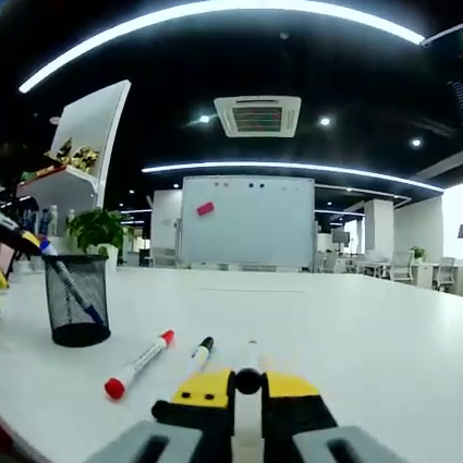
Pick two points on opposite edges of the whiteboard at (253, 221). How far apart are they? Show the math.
Real size ≈ 88.8 cm
Edges: (181, 219), (315, 224)
Apparent size = √((315 − 181)² + (224 − 219)²) = 134 px
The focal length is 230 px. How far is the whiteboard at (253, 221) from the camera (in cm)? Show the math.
Depth = focal length × real size ÷ apparent size = 230 × 88.8 ÷ 134 = 152.4 cm
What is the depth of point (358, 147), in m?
3.552
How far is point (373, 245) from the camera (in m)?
5.815
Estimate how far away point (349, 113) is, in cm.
266.4
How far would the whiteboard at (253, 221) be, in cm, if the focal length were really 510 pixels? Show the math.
Depth = focal length × real size ÷ apparent size = 510 × 88.8 ÷ 134 = 338.0 cm
